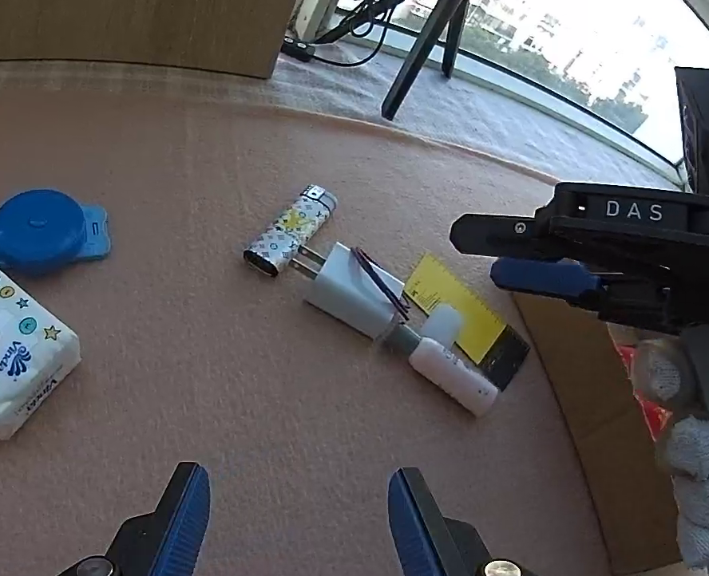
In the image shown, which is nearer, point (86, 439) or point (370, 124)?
point (86, 439)

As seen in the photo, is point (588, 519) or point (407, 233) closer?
point (588, 519)

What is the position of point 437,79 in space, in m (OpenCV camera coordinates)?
(0.107, -0.258, 0.564)

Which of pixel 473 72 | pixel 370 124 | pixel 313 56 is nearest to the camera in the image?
pixel 370 124

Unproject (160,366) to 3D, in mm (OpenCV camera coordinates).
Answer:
(-90, 35, 213)

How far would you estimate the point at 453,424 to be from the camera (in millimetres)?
266

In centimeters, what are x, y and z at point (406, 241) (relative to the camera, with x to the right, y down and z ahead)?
(3.7, -3.3, 34.1)

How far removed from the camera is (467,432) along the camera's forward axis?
0.874 ft

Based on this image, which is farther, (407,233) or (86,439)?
(407,233)

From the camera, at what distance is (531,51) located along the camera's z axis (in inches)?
25.12

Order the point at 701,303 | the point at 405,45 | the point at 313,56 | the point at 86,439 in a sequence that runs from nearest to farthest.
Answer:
the point at 701,303, the point at 86,439, the point at 313,56, the point at 405,45

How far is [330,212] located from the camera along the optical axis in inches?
12.41

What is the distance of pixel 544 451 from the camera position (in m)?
0.28

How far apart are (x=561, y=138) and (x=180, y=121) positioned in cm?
54.4

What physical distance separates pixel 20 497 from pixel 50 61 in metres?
0.34

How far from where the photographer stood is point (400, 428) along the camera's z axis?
24.9 centimetres

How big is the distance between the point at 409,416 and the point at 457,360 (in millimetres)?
41

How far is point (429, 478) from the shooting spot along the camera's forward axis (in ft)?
0.79

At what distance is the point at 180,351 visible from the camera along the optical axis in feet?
0.73

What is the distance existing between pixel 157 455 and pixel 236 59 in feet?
1.08

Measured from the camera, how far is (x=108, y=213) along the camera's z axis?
0.824 feet

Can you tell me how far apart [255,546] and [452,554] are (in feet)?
0.44

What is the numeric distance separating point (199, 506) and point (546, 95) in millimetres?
767
